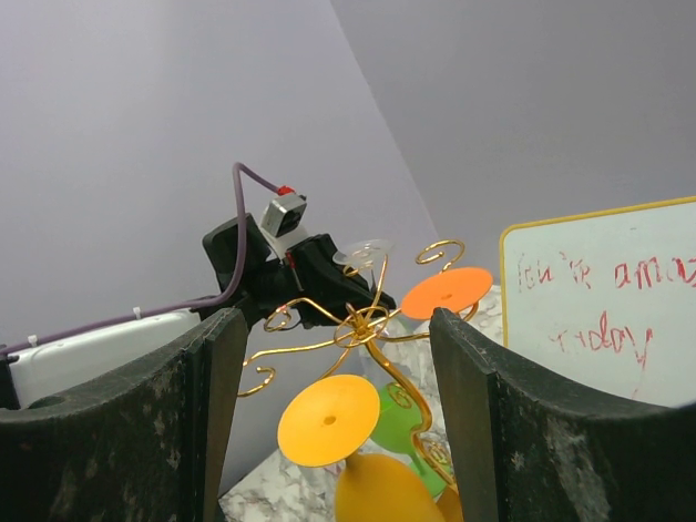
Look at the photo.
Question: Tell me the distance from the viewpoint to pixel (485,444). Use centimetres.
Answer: 8.6cm

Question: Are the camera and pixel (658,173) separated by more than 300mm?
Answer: yep

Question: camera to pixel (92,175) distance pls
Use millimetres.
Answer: 682mm

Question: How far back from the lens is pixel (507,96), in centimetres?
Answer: 69.9cm

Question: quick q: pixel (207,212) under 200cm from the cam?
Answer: yep

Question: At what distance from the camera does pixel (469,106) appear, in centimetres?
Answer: 77.0cm

